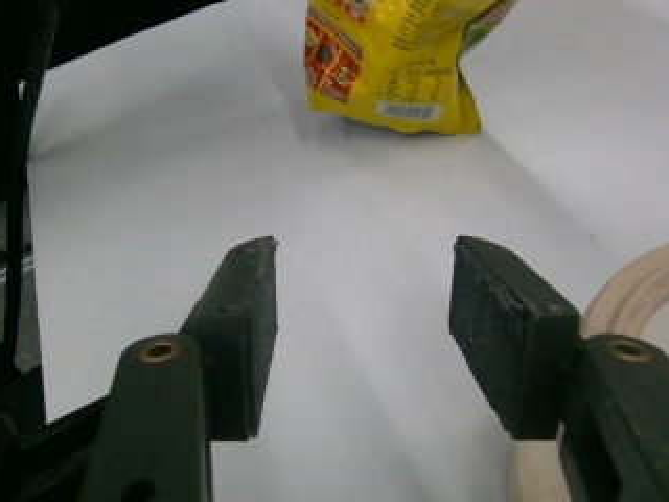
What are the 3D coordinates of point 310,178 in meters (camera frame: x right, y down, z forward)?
(-0.014, -0.041, 0.259)

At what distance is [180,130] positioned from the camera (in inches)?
12.13

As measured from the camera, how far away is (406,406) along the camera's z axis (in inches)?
6.87

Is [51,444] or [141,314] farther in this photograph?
[141,314]

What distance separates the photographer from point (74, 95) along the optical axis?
1.179 ft

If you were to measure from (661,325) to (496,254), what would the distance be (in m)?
0.127

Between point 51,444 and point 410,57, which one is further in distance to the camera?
point 410,57

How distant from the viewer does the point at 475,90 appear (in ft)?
0.922

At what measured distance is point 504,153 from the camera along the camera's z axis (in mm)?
245

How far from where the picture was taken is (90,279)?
0.795 ft

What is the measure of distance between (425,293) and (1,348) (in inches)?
15.61

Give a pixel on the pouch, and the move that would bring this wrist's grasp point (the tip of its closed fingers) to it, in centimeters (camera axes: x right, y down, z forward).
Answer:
[389,63], offset (1.9, -9.7, 10.8)

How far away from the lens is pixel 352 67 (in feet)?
0.751

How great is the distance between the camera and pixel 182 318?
21.7 centimetres

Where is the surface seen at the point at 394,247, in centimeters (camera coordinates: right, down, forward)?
(2.9, -0.2, 22.1)

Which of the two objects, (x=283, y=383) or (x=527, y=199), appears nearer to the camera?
(x=283, y=383)

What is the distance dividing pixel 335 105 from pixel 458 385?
155 mm

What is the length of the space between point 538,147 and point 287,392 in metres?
0.181
